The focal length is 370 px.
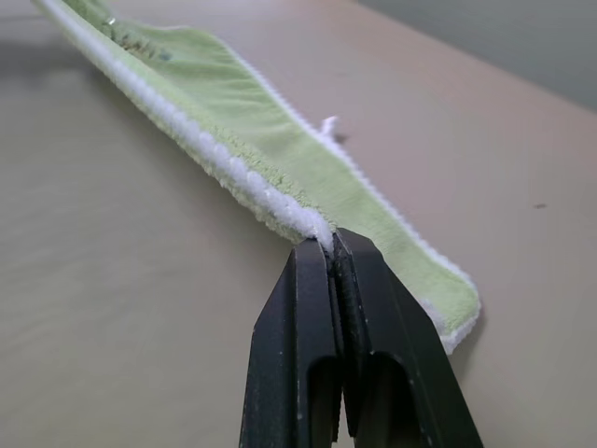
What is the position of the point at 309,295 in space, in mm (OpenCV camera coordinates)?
(3, 13, 67)

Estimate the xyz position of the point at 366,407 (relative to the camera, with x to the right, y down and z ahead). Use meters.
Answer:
(0.012, 0.031, 0.062)

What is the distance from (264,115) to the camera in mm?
293

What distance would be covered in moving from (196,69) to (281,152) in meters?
0.131

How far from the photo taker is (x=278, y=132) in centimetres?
27.9

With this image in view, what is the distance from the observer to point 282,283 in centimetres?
7.4

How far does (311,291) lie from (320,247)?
0.058ft

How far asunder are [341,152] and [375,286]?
0.716ft

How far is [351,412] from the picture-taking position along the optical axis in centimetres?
6.6

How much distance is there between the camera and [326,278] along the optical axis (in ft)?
0.234

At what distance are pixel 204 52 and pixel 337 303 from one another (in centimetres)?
34.1

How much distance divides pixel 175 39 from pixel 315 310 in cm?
36.1

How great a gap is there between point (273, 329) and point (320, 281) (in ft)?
0.043

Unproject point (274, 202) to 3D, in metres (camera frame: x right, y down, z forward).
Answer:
(-0.006, -0.006, 0.107)

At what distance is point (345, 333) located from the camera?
0.067m

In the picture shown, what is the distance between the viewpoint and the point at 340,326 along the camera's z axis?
0.225 feet

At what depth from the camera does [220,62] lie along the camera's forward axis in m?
0.344

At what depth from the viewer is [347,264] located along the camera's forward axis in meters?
0.076
